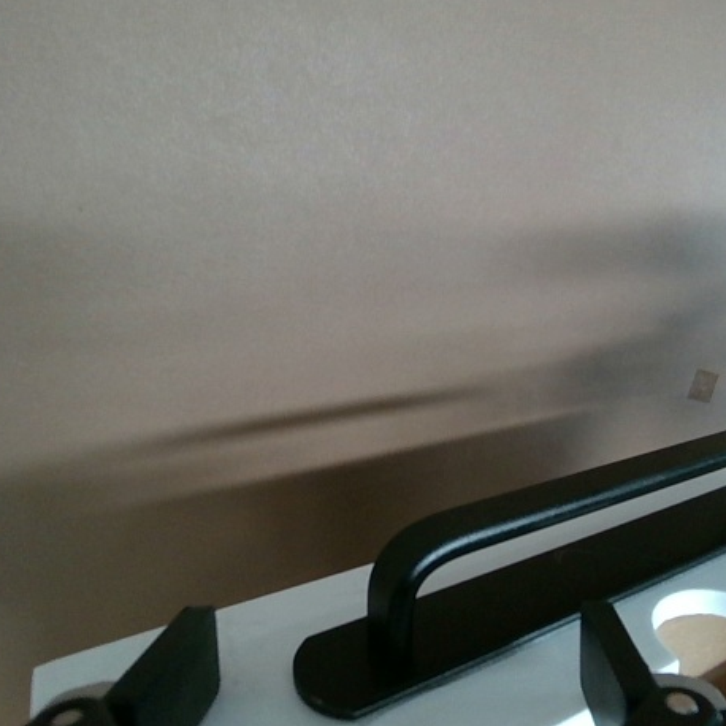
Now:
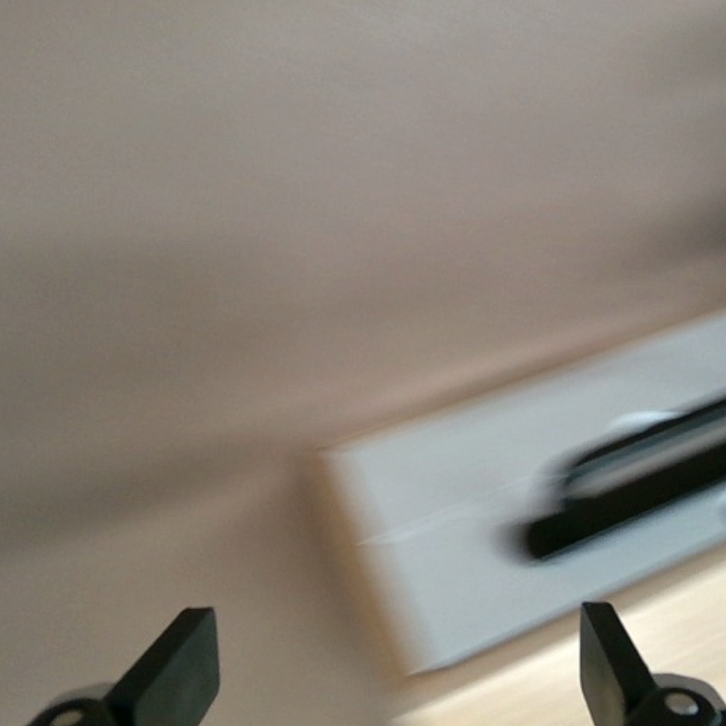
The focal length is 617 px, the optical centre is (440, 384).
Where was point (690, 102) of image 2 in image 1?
[563, 317]
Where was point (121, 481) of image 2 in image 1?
out of view
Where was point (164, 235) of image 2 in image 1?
out of view
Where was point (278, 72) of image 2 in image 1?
[71, 197]
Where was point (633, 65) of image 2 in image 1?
[513, 271]
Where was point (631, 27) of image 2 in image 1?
[517, 234]
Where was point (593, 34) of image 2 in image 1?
[478, 232]
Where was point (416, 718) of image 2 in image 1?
out of view
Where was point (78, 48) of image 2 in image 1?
out of view
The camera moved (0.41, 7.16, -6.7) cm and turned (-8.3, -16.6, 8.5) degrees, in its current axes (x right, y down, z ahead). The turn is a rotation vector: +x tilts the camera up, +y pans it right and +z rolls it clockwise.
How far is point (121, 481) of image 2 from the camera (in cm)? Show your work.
In image 1: out of view, so can't triangulate
Depth ≈ 35.3 cm
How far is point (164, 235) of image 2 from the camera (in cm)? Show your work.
In image 1: out of view, so can't triangulate
Depth ≈ 31.6 cm
